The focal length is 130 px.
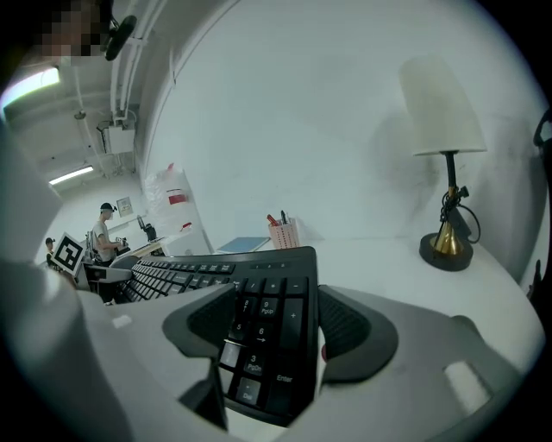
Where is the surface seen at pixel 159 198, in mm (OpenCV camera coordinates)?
(-805, -137, 735)

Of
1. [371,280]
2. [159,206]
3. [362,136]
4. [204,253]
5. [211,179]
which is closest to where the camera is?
[371,280]

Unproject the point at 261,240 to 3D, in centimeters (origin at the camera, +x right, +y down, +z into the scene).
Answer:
(-5.5, 9.3, 54.6)

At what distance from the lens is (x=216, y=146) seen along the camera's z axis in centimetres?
57.9

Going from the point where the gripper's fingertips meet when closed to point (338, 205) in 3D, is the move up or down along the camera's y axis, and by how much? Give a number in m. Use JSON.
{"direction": "up", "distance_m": 0.091}

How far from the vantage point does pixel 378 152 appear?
0.869 feet

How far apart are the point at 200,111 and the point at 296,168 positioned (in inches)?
27.44

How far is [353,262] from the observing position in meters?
0.272

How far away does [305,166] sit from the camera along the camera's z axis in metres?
0.387

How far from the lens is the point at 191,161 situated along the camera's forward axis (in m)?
0.761

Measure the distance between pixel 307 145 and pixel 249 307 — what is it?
0.417 m

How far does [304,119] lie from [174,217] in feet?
3.258

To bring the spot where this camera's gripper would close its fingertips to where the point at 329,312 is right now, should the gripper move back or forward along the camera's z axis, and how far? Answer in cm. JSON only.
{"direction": "back", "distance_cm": 2.6}

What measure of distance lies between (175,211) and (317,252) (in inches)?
38.21

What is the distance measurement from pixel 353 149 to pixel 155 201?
1140 millimetres

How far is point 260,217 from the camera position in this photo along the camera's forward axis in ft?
1.829

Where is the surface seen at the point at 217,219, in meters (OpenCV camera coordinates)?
(-0.350, 0.007, 0.762)

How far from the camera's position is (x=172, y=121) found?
0.800m

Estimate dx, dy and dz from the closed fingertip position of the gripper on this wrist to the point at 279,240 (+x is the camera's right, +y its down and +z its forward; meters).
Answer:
(0.022, 0.013, 0.282)

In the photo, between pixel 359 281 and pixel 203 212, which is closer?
pixel 359 281

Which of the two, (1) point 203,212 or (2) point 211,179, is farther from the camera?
(1) point 203,212

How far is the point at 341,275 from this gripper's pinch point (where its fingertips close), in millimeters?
215

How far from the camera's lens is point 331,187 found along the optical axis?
0.364 meters

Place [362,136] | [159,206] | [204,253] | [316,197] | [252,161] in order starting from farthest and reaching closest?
1. [204,253]
2. [159,206]
3. [252,161]
4. [316,197]
5. [362,136]

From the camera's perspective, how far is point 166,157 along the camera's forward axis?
3.449 feet

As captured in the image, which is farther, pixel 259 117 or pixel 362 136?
pixel 259 117

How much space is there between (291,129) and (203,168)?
0.587m
